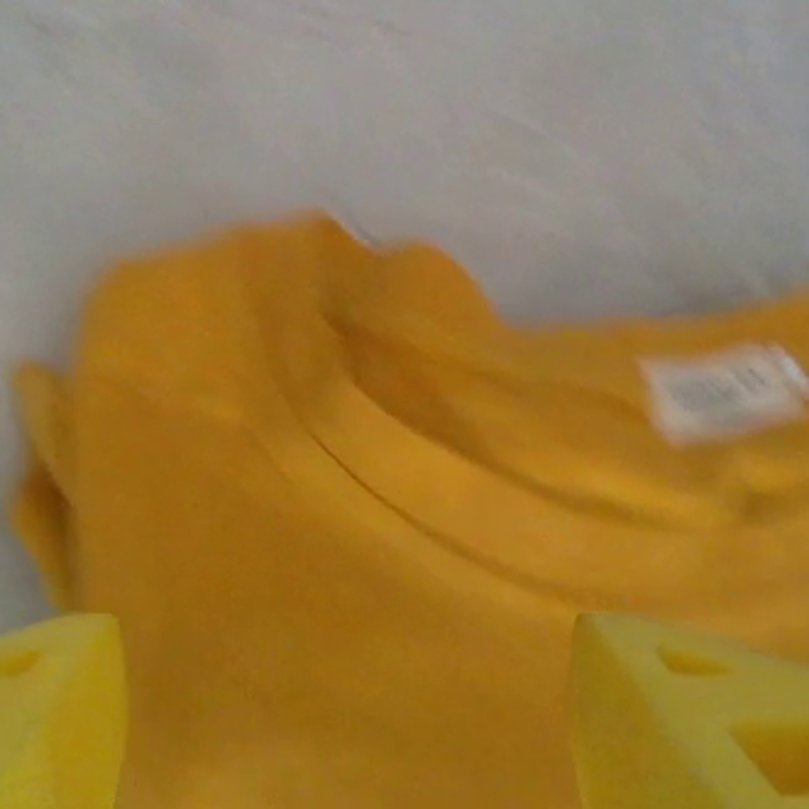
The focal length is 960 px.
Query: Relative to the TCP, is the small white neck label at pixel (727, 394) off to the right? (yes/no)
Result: Yes
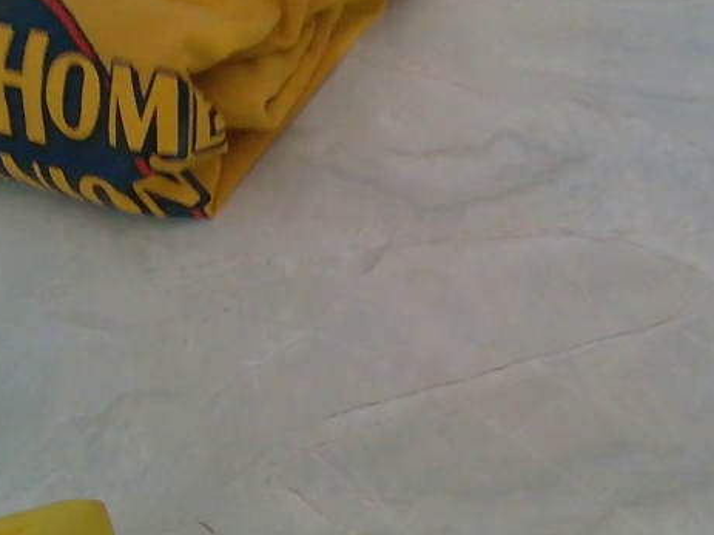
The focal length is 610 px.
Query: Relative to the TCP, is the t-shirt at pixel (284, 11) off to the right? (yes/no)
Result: No
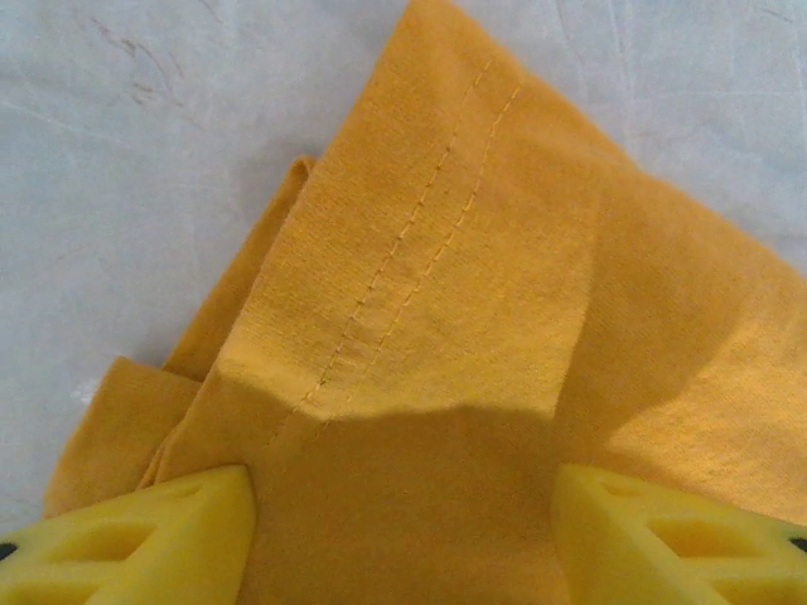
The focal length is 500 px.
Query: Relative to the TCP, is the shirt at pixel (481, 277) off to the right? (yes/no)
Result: Yes
